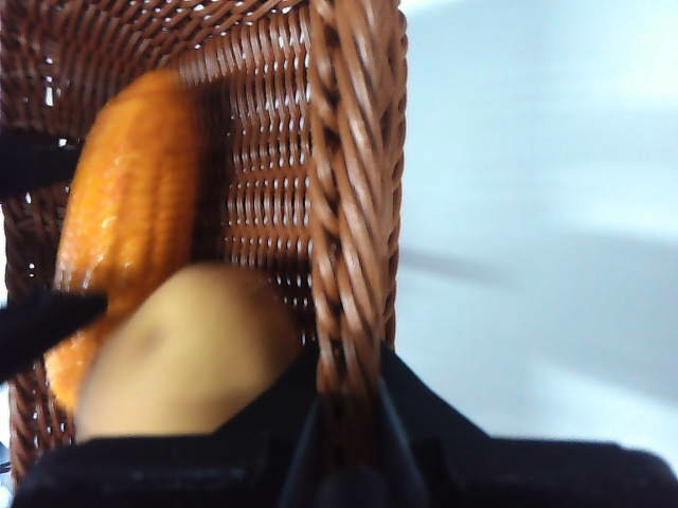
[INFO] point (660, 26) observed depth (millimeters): 238
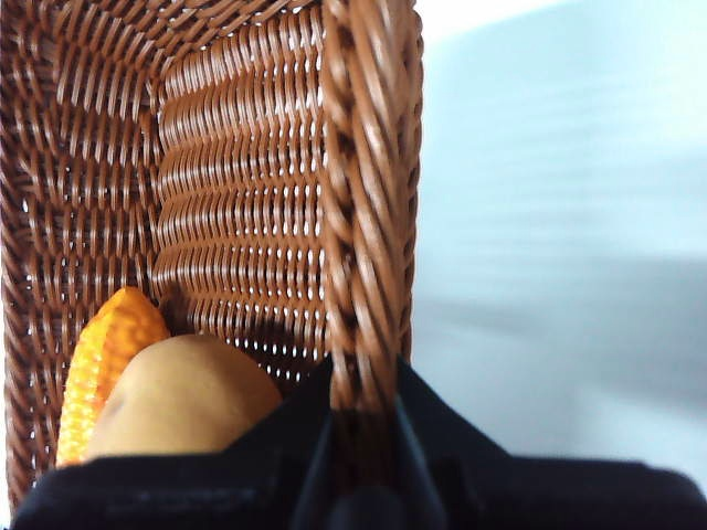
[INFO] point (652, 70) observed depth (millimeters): 277
